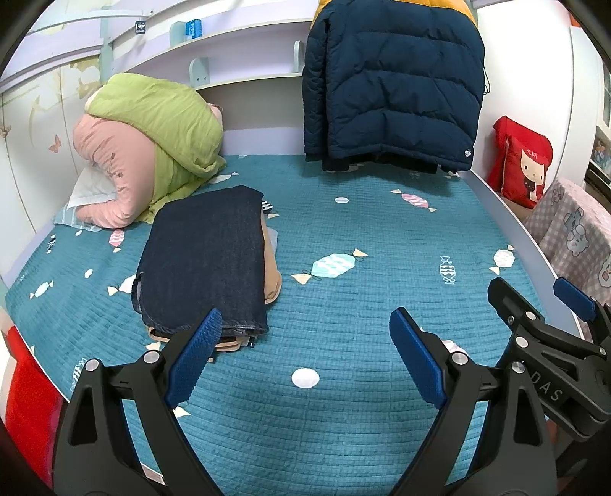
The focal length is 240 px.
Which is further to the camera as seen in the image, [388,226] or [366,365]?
[388,226]

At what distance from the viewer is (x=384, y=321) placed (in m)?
0.402

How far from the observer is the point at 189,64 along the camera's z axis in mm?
753

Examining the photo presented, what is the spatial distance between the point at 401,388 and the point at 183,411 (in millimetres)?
351

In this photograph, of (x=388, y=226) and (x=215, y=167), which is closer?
(x=388, y=226)

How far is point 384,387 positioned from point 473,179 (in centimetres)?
90.1

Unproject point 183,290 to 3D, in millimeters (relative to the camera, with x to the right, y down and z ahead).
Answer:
(-193, 69, 332)

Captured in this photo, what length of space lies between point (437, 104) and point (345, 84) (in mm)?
285

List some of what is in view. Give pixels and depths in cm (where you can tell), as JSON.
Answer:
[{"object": "teal bed cover", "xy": [363, 290], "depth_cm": 46.0}, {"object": "red cartoon cushion", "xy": [521, 164]}]

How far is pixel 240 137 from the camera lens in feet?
3.394

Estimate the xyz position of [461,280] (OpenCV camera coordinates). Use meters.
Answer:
(0.361, 0.077, 0.454)

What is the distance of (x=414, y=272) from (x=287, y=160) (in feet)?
2.477

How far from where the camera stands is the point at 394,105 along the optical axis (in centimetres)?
59.7

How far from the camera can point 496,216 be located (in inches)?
24.83

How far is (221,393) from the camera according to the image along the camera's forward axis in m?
0.304

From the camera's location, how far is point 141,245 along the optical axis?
1.969 ft

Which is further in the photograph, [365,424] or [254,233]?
[254,233]

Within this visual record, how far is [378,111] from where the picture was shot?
62.7cm
